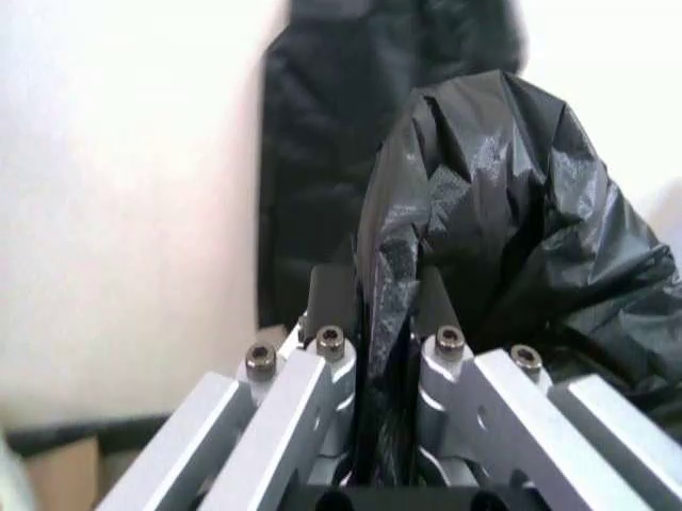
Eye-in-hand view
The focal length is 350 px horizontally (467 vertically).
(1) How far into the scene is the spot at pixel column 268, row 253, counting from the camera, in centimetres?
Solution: 39.7
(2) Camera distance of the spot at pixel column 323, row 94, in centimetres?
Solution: 33.9
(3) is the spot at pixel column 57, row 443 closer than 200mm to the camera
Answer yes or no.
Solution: No
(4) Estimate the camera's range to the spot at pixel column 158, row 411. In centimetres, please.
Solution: 50.3
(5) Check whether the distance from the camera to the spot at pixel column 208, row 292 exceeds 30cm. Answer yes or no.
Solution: Yes
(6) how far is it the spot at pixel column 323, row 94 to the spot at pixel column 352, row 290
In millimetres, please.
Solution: 267
